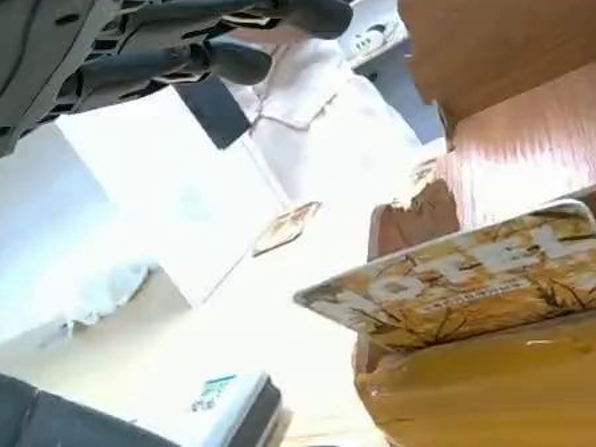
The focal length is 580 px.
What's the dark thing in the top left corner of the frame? It's a robotic hand with dark, jointed fingers.
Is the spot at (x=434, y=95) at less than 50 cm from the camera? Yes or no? Yes.
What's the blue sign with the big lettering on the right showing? The sign with the big lettering isn't blue, it's yellow-orange with dark branch shapes and pale letters.
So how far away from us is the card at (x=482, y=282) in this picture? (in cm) 10.0 cm.
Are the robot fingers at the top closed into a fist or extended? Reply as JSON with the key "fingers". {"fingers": "extended"}
